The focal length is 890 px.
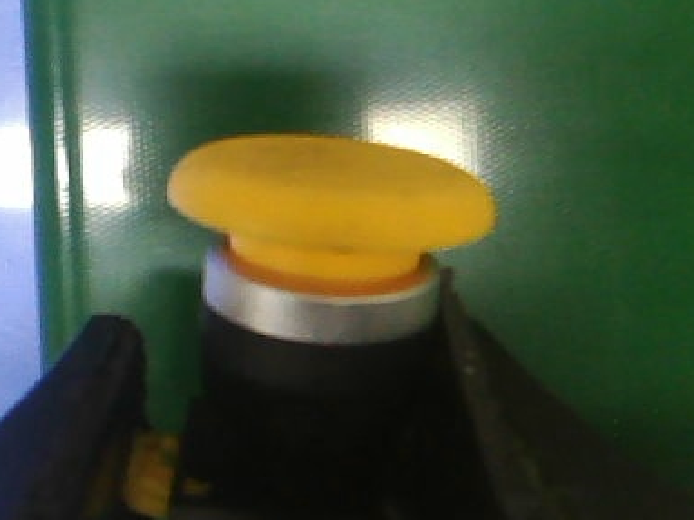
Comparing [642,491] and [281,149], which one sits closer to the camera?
[642,491]

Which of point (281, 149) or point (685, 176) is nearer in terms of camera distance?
point (281, 149)

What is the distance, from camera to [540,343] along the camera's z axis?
15.9 centimetres

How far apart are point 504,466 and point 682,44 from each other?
0.096m

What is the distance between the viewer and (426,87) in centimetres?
15.3

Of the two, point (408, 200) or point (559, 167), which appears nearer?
point (408, 200)

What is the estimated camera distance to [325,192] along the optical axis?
0.347ft

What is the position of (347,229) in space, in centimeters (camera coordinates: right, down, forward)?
(0.0, -0.4, 10.5)

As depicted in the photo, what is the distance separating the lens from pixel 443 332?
0.377 ft

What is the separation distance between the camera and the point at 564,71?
15.4 cm

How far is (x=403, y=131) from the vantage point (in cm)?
15.4

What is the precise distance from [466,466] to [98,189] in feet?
0.273

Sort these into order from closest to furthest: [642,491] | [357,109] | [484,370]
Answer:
[642,491]
[484,370]
[357,109]

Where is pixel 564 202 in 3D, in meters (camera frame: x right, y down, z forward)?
(0.037, -0.010, 0.157)

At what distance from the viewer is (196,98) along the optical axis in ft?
0.490

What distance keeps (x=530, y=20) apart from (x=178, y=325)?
0.263 feet

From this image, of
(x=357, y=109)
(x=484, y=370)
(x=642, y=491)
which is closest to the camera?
(x=642, y=491)

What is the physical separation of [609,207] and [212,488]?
3.36 inches

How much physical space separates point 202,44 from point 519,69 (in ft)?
0.180

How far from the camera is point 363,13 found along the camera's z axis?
0.150 meters

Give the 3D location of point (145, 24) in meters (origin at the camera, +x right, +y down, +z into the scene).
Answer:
(-0.034, -0.040, 0.147)

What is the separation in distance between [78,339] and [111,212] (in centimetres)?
4.4

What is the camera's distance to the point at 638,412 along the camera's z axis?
162 mm
